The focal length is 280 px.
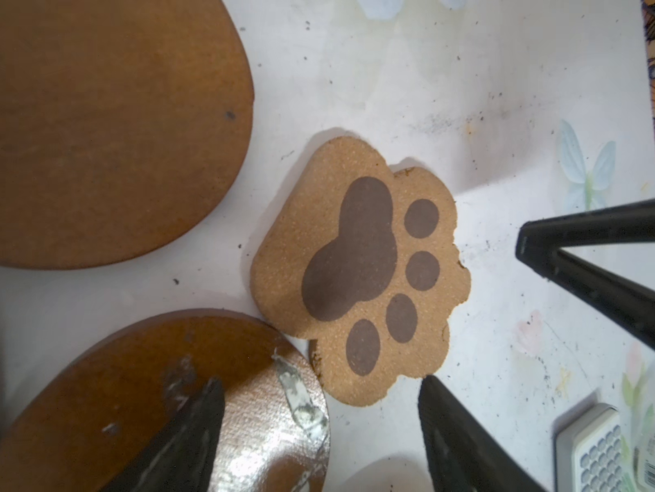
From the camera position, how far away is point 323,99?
128 mm

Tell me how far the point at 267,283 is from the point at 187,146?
0.055 m

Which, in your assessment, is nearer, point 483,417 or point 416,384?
point 416,384

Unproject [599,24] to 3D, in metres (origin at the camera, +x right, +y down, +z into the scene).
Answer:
(0.248, -0.188, 0.249)

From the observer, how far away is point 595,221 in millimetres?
110

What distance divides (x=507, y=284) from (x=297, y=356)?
160 millimetres

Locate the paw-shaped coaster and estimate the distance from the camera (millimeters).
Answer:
(361, 273), 131 millimeters

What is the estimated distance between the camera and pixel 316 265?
0.396 ft

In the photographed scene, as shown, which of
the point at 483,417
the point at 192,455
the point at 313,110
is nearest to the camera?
the point at 192,455

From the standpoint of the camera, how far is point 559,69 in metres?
0.220

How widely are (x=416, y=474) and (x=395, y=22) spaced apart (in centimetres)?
23.5

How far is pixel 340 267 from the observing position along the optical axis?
4.96 inches

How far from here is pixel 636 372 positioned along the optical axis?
299 millimetres

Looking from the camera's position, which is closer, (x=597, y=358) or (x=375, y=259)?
(x=375, y=259)

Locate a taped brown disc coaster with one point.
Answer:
[132,383]

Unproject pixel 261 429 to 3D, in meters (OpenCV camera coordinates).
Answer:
(-0.026, 0.066, 0.109)

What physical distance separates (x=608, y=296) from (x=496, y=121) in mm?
121

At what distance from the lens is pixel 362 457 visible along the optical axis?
0.470ft

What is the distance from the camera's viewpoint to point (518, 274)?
0.200 m
